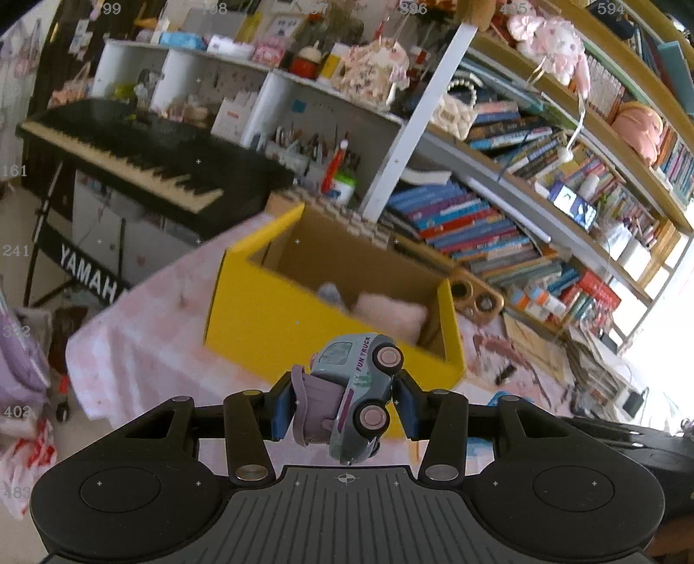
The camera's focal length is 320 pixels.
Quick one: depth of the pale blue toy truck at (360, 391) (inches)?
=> 4.8 inches
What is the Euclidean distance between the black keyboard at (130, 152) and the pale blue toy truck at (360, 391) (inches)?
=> 30.9 inches
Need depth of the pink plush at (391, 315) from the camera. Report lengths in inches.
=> 16.4 inches
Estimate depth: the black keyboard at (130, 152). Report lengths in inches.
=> 22.7 inches
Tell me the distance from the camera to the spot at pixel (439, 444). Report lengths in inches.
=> 2.8 inches
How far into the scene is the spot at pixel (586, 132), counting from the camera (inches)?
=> 24.5 inches
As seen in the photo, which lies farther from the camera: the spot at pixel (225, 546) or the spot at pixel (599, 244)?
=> The spot at pixel (599, 244)
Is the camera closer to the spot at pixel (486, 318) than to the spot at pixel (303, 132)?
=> Yes
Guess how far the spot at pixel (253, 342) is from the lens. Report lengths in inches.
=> 11.6 inches
